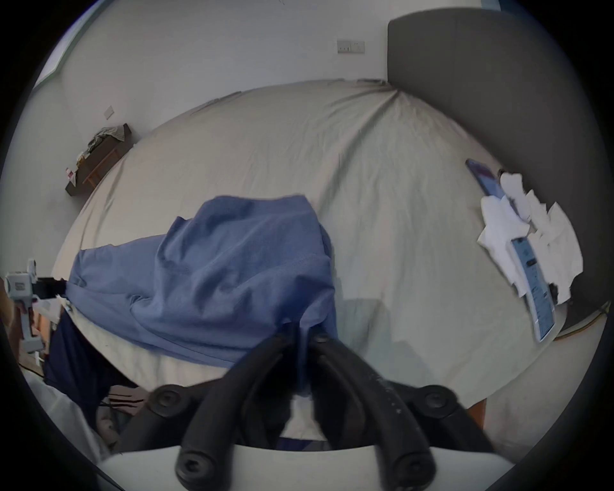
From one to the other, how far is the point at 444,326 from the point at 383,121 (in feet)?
1.52

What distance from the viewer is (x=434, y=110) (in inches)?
18.30

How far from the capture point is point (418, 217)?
204 millimetres

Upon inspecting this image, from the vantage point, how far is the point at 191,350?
0.433 feet

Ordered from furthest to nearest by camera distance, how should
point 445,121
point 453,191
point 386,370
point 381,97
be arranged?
point 381,97
point 445,121
point 453,191
point 386,370

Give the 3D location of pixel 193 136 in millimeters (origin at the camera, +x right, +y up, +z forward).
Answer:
(-394, 379, 476)

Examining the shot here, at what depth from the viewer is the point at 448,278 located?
0.527ft

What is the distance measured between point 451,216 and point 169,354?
15.63 inches

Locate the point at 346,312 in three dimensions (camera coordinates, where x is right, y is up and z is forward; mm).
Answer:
(37, -63, 162)

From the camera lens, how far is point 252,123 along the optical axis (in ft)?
1.42

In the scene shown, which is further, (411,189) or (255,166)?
(255,166)

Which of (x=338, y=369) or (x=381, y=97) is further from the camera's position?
(x=381, y=97)

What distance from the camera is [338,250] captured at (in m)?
0.19

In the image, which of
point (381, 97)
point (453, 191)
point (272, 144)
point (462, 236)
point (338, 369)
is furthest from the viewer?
point (381, 97)

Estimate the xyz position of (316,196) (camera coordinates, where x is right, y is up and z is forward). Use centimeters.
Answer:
(1.3, 6.7, 23.9)

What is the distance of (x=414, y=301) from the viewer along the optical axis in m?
0.16

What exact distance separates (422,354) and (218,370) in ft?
0.65

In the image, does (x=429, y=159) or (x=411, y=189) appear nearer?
(x=411, y=189)

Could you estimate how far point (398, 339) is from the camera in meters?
0.14

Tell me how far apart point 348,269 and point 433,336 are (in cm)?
11.4

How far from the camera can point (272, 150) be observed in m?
0.32

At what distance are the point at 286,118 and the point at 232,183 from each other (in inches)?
11.46

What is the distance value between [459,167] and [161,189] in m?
0.64
